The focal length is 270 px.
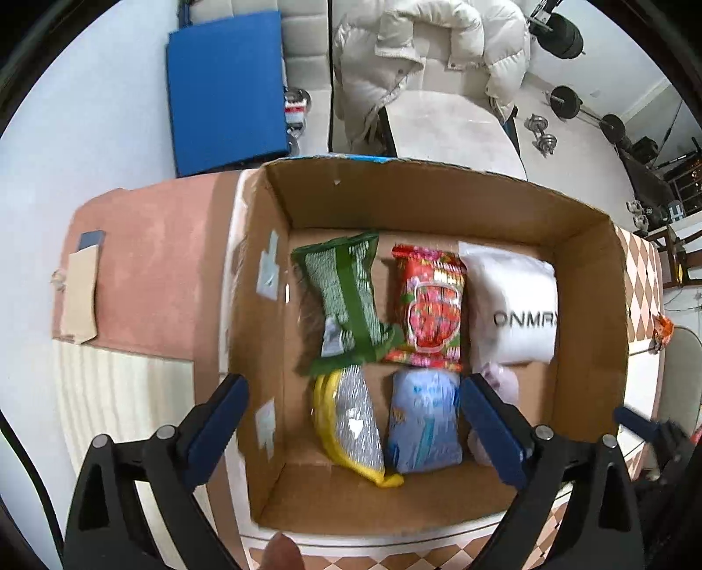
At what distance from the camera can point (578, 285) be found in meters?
0.225

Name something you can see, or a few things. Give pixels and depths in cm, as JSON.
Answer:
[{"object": "red packet", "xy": [432, 307], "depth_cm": 22.4}, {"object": "blue packet", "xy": [424, 428], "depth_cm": 20.2}, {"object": "green bag", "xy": [349, 302], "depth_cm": 20.2}]

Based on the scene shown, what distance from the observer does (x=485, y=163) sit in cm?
63.5

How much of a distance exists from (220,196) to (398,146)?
52.4 cm

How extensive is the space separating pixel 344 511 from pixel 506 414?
15.1 cm

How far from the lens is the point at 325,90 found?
64.5 cm

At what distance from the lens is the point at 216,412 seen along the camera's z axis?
3.14 inches

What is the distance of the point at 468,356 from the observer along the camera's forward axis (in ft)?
0.764

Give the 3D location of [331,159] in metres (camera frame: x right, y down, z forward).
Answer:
(-0.015, -0.091, 0.162)

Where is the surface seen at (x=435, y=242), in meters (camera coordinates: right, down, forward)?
(0.085, -0.056, 0.269)

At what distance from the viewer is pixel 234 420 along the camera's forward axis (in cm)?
9.2

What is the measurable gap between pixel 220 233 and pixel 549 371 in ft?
1.377

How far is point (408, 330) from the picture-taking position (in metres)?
0.222

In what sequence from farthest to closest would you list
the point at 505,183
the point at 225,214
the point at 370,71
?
the point at 370,71
the point at 225,214
the point at 505,183

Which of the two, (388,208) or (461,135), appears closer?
(388,208)

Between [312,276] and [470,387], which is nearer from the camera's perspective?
[470,387]

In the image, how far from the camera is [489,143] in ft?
2.118

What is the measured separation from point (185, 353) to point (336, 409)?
177 mm
